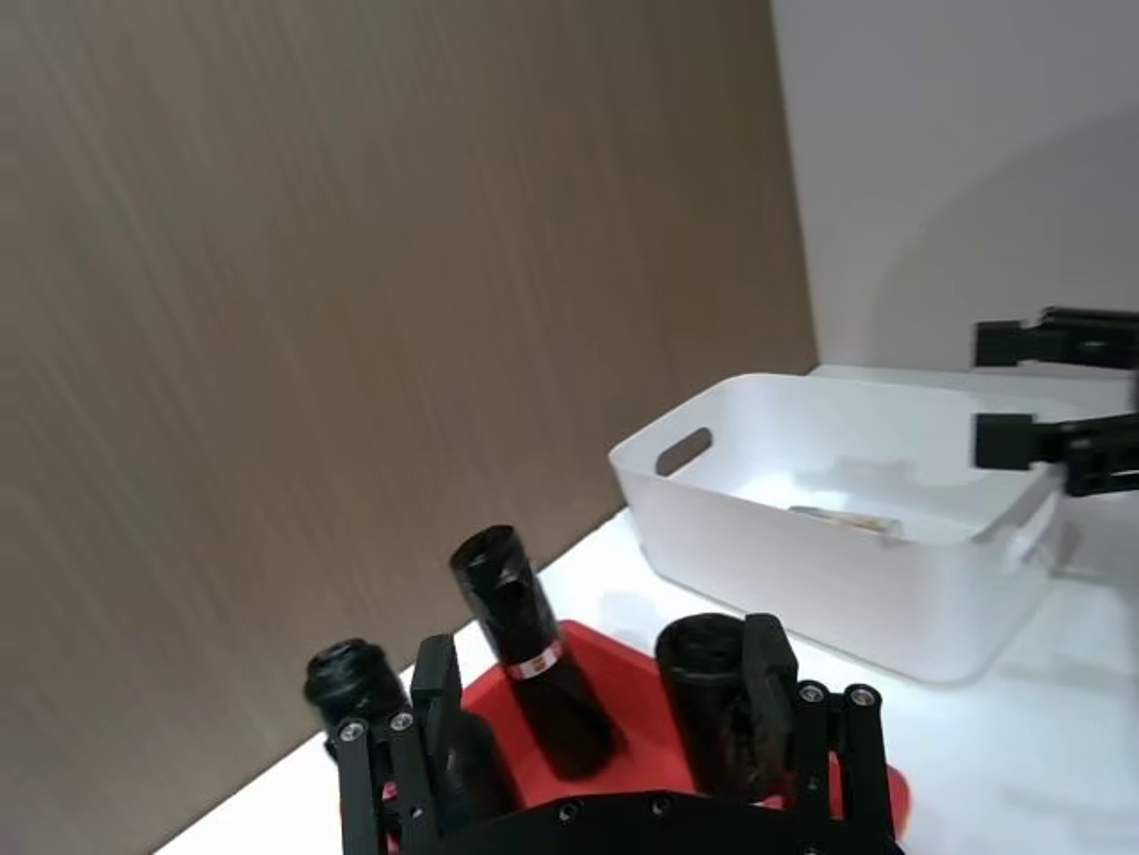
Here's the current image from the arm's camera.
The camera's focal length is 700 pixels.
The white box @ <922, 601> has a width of 302 mm.
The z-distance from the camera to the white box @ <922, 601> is 403 mm.
